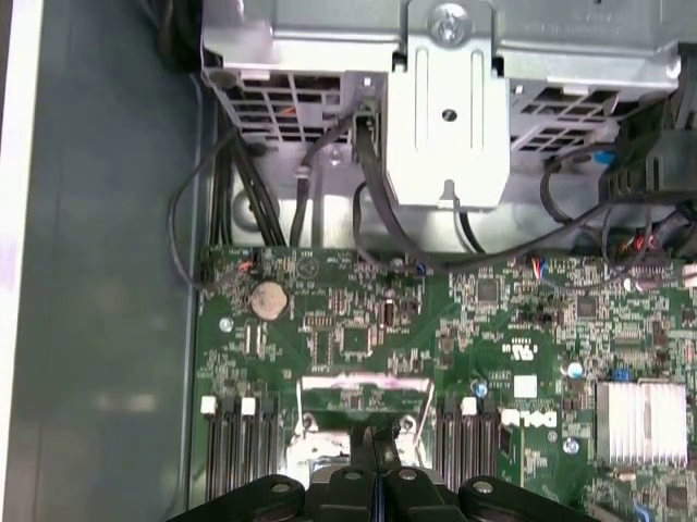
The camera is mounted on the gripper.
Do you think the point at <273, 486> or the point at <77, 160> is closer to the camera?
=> That's the point at <273, 486>.
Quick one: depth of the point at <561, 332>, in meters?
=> Maybe 0.246 m.
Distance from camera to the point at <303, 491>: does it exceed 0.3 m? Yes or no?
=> No.
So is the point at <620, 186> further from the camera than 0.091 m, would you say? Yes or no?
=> Yes.
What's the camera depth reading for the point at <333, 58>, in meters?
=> Close to 0.171 m.
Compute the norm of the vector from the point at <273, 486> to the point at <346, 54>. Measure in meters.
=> 0.155 m or so.
